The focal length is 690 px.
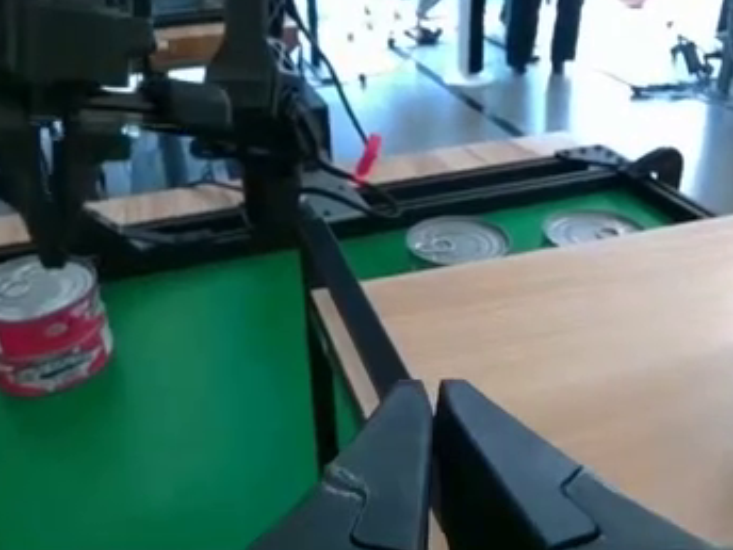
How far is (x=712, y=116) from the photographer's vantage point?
3.398 m

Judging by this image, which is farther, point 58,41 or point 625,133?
point 625,133

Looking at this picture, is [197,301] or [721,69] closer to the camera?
[197,301]

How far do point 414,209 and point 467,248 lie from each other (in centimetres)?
10.9

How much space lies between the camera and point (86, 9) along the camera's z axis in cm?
30.8

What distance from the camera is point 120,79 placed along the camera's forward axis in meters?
0.323

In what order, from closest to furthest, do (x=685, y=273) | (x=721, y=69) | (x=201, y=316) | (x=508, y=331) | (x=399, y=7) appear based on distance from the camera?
(x=508, y=331), (x=685, y=273), (x=201, y=316), (x=721, y=69), (x=399, y=7)

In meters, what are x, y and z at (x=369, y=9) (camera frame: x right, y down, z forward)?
(0.021, -1.634, 4.340)

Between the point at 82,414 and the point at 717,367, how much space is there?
0.382 m

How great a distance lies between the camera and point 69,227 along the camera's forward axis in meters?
0.368

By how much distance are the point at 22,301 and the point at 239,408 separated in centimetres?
15.8

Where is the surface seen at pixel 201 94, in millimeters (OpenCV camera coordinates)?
(-91, -99, 387)

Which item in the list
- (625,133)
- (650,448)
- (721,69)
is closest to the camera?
(650,448)

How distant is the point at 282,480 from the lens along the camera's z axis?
397 millimetres

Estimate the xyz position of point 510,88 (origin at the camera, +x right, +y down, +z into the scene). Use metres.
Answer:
(0.807, -1.044, 3.923)

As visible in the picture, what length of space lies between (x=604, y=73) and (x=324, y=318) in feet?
13.944

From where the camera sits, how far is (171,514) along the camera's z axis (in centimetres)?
37.9

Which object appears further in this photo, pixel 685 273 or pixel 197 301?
pixel 197 301

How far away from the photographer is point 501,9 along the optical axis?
4051mm

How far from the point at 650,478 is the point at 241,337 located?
0.371 m

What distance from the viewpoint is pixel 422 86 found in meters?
3.983

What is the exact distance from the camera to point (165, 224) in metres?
0.643

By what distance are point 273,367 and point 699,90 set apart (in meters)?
3.828
